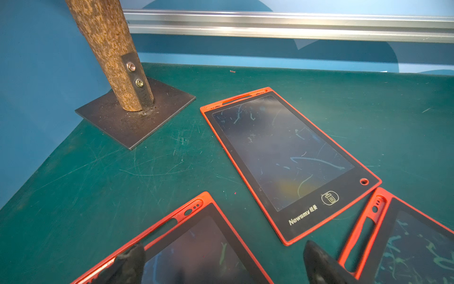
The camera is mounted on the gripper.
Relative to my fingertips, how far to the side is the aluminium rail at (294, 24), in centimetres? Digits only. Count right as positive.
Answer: +12.2
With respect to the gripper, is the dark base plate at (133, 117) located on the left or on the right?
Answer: left
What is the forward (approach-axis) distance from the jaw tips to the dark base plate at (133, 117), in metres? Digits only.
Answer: 0.182
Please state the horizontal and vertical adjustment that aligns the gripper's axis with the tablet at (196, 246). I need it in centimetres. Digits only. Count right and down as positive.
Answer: [-2.5, +4.8]
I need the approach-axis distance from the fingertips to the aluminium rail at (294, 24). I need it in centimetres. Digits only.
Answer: 27.6
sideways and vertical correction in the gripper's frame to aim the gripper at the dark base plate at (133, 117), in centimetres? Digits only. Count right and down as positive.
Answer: [-14.3, -2.2]
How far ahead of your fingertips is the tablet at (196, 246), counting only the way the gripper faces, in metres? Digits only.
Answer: 0.031
